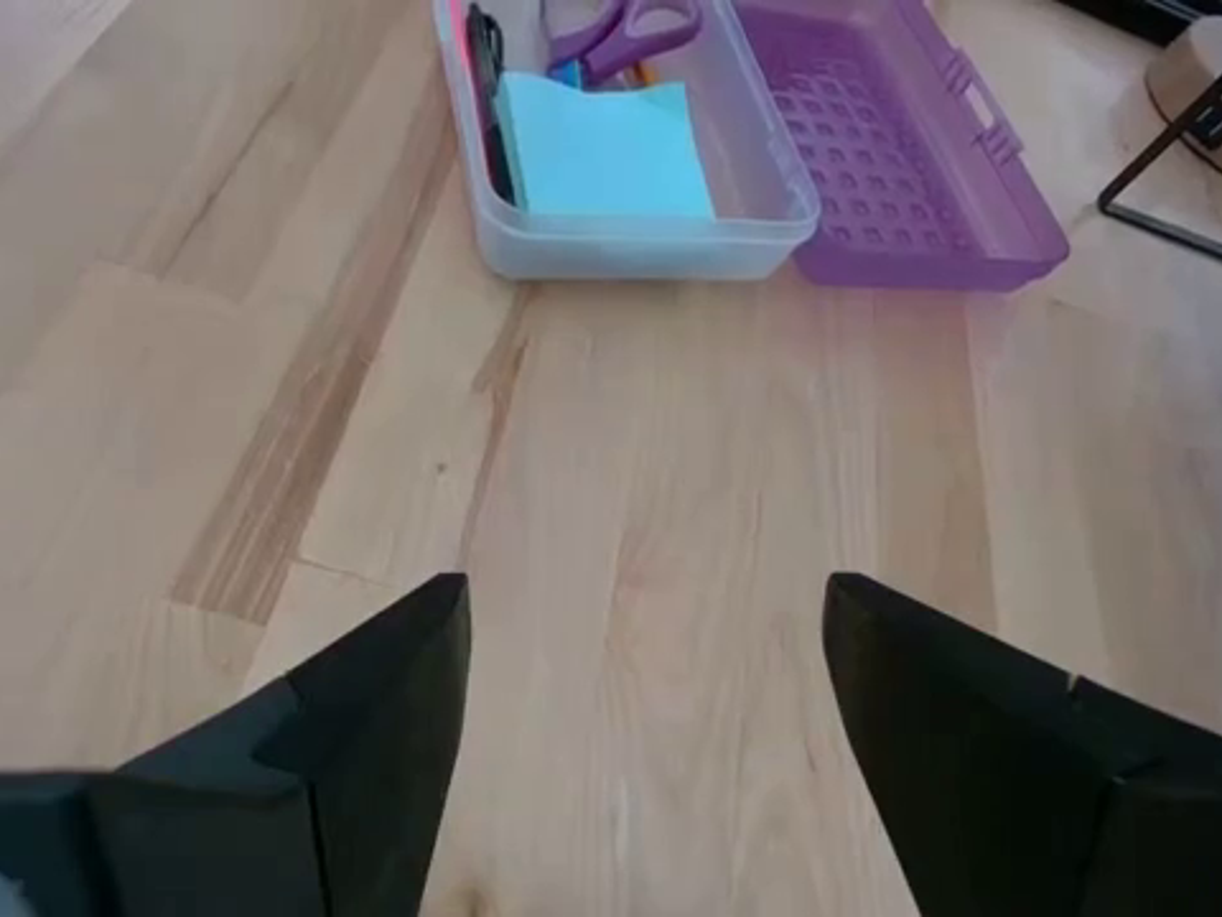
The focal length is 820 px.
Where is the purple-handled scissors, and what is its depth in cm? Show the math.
Position in the image: (599, 42)
Endpoints: (551, 43), (688, 43)
Apparent size = 688 − 551 = 137 px
True size ≈ 5.9 cm
Depth = focal length × true size ÷ apparent size = 820 × 5.9 ÷ 137 = 35.3 cm
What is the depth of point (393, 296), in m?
0.28
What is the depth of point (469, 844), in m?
0.21
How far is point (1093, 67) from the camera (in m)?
0.52
